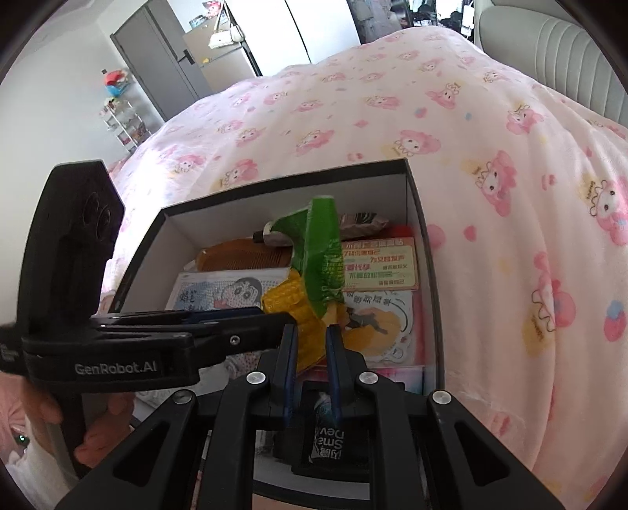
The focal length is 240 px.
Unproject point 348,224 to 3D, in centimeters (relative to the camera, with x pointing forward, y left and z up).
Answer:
(22.9, -3.4, 4.2)

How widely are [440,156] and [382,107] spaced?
8.47 inches

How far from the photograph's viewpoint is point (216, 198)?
0.251 metres

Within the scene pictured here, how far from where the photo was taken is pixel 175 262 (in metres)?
0.289

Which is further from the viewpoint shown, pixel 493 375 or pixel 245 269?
pixel 245 269

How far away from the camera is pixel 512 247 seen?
18.4cm

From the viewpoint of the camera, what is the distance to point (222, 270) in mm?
269

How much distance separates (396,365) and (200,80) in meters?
2.744

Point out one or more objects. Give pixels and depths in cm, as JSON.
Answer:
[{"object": "dark small box", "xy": [334, 435], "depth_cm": 14.3}, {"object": "pink cartoon-print bedspread", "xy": [471, 156], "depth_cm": 25.7}]

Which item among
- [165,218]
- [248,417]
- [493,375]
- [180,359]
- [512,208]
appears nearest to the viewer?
[248,417]

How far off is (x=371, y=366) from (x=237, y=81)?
7.204 ft

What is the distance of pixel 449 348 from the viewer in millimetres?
175

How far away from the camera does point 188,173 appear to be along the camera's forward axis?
1.562 ft

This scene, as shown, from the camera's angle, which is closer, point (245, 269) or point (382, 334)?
point (382, 334)

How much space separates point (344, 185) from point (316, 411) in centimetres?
19.3

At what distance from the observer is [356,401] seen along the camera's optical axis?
0.073m

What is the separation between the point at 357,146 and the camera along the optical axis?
0.358m

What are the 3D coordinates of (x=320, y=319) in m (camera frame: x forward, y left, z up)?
(0.146, -0.005, -0.031)
